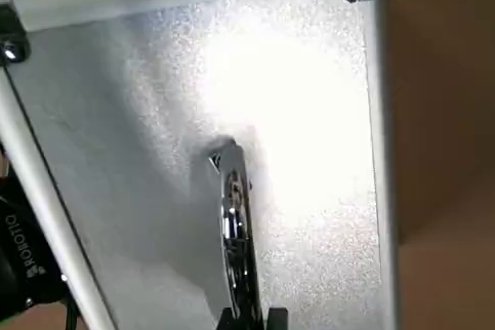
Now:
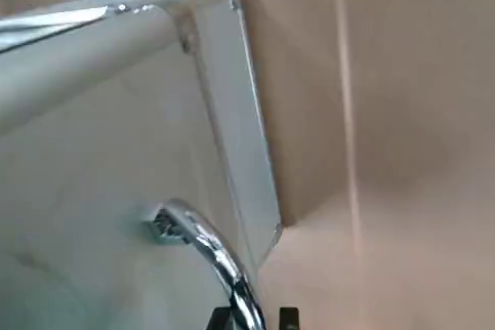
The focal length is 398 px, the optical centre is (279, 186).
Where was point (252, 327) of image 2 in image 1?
moved
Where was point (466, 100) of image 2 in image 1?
out of view
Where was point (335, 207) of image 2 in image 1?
[456, 213]
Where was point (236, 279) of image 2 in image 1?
moved
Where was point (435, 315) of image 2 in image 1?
out of view
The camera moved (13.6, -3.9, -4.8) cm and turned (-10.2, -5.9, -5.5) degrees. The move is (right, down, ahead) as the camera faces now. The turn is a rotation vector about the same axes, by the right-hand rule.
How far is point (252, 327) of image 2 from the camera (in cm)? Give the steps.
Match in image 1: it moved, so can't triangulate
Depth ~ 16.8 cm
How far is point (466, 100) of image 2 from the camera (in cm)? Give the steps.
Match in image 1: out of view, so can't triangulate
Depth ~ 27.2 cm
